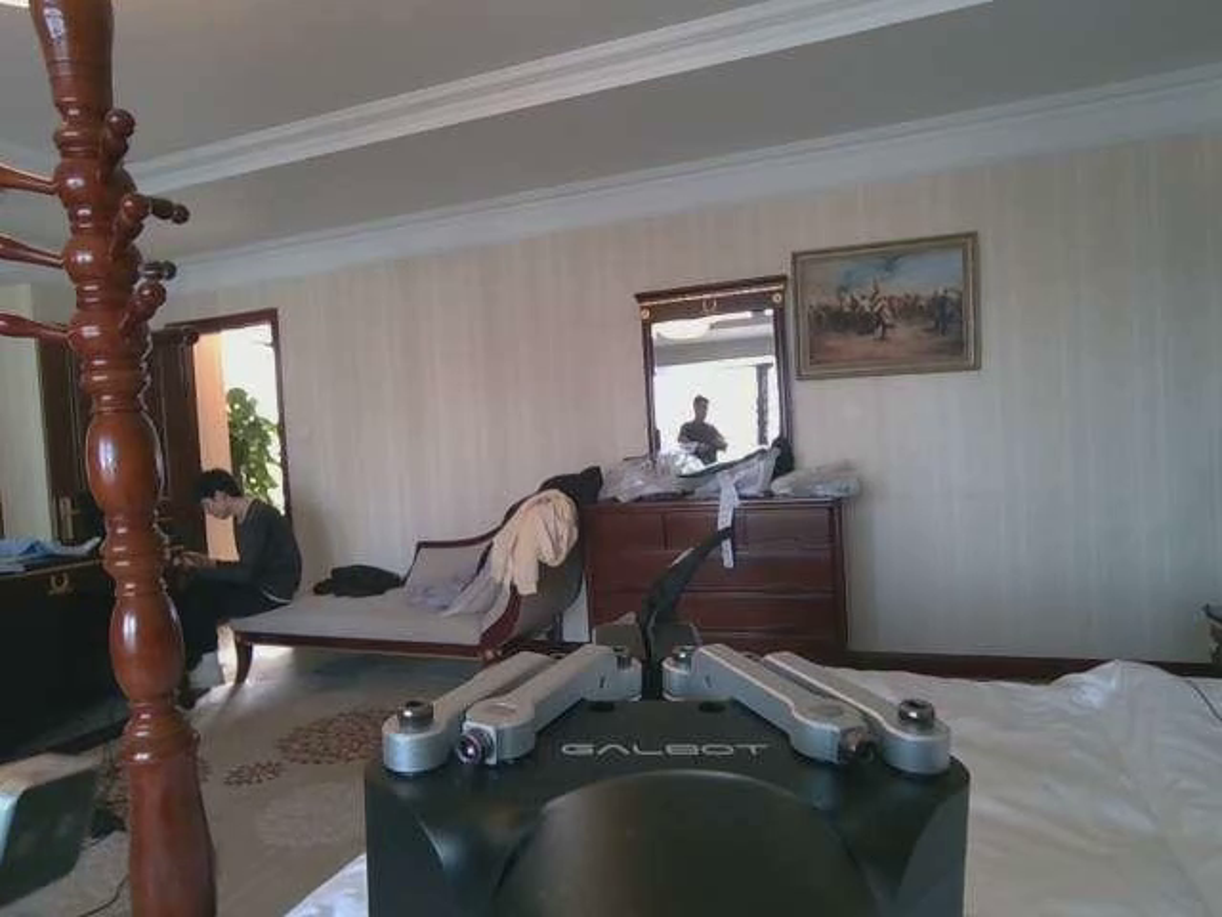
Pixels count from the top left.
Width across the cream garment at column 537, row 535, please.
0.30 m
How long is the cream garment at column 537, row 535?
0.48 m
Which is nearer to us in this shot, the black cloth at column 270, row 558 or the cream garment at column 537, row 535?
the cream garment
I'd like the distance from the camera to the wooden coat stand.
0.94 m
